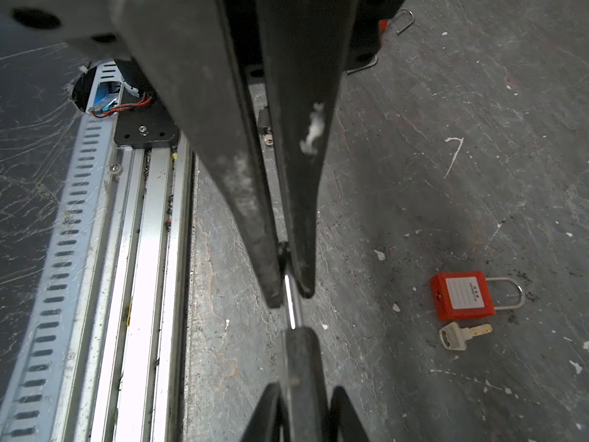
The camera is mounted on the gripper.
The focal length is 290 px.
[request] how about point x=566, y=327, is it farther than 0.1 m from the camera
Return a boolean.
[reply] True
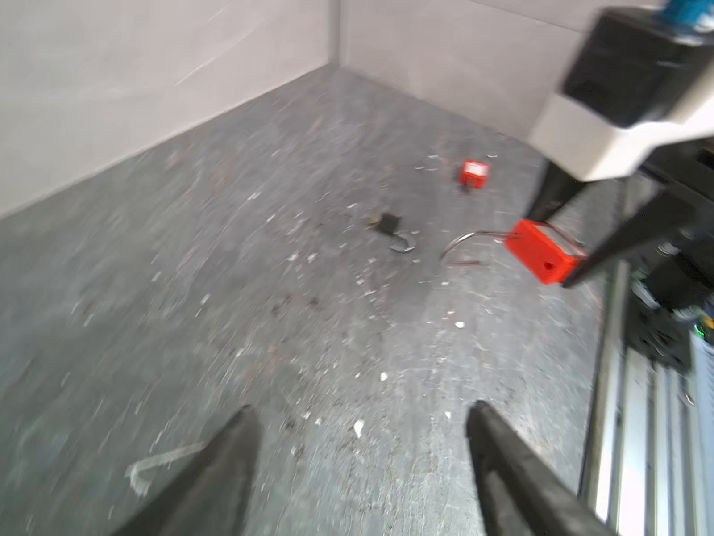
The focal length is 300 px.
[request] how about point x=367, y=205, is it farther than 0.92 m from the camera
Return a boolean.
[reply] False
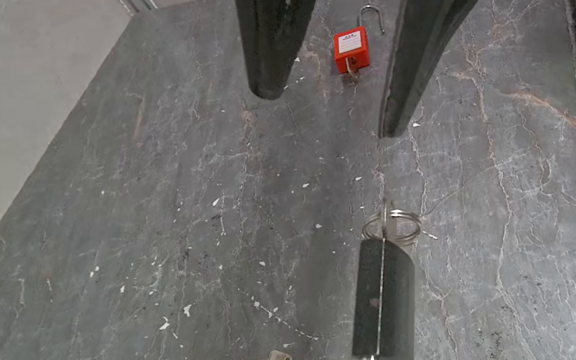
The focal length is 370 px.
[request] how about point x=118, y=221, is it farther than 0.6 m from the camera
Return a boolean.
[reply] False
